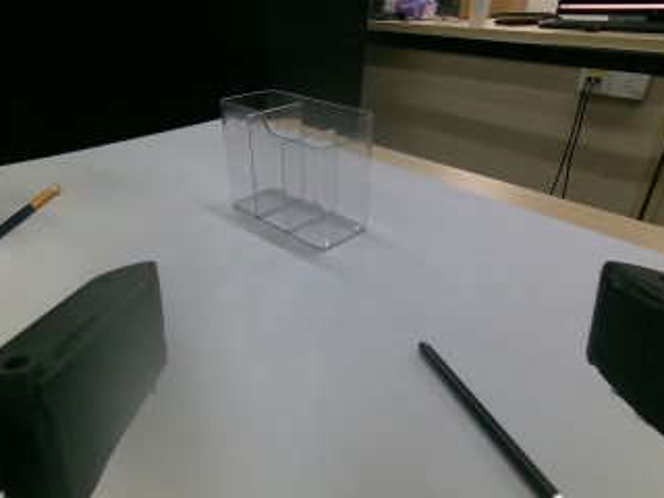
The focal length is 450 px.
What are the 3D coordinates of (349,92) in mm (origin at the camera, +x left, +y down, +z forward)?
(-56, -491, 1408)

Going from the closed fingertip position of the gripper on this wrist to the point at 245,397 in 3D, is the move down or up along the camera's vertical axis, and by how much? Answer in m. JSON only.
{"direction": "down", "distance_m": 0.069}

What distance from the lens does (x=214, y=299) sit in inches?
12.13

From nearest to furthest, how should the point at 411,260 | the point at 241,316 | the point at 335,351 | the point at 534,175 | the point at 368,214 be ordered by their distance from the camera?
the point at 335,351, the point at 241,316, the point at 411,260, the point at 368,214, the point at 534,175

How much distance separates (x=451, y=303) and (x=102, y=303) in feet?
0.853

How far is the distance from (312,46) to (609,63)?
76.4 cm

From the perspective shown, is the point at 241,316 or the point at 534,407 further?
the point at 241,316

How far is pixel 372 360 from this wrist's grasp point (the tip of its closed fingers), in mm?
157

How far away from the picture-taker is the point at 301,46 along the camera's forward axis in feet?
3.889

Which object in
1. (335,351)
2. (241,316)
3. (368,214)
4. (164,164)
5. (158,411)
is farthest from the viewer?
(164,164)

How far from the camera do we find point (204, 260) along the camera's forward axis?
35.2cm

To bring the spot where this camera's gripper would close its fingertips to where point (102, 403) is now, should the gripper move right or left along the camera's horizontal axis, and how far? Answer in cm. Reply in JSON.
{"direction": "left", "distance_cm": 4.5}

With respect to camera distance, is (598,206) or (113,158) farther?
(598,206)

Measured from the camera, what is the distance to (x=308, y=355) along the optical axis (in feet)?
0.855

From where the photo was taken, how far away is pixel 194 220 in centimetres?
40.8

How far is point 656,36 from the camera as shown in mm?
1121

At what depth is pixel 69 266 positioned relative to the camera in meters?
0.344

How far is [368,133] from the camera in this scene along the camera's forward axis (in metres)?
0.348

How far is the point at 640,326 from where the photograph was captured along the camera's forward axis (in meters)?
0.070

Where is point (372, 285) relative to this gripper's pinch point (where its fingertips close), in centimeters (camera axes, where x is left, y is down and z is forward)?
(-2.0, 1.8, 21.0)

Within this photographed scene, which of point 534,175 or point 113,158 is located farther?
point 534,175

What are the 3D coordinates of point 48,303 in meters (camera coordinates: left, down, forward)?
(0.192, 0.037, 0.303)

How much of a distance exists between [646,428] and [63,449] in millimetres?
252

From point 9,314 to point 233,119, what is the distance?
21.7 centimetres

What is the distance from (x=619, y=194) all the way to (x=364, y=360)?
53.08 inches

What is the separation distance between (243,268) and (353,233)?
9.9 cm

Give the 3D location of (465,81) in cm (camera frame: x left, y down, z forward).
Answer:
(-42.9, -53.5, 143.6)
